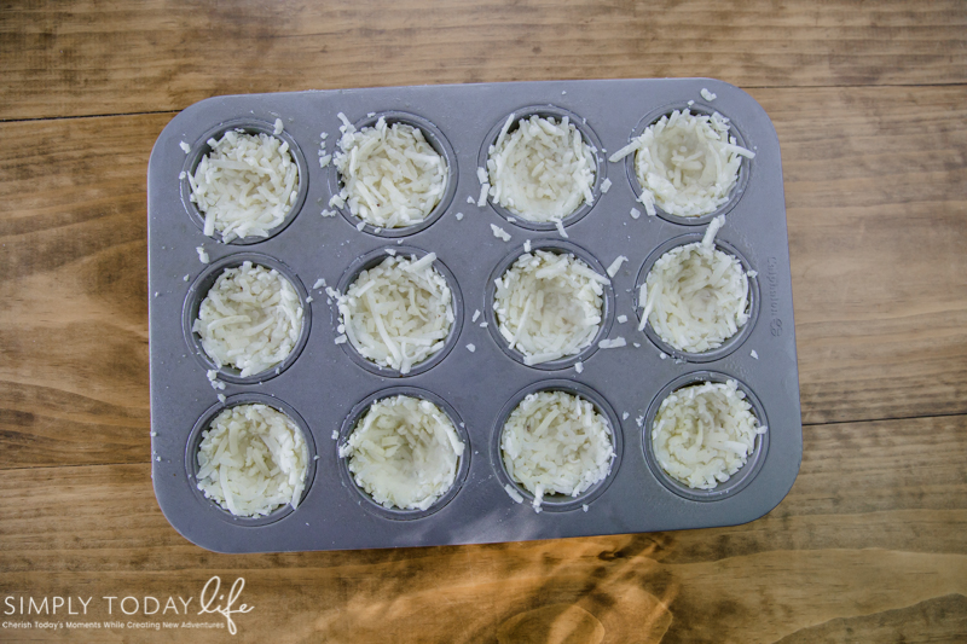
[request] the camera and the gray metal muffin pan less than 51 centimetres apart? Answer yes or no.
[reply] Yes
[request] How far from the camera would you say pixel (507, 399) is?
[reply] About 39.6 centimetres.
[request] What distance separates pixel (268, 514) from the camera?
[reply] Close to 39.5 centimetres.
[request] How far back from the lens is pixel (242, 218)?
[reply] 39.5 centimetres, roughly.
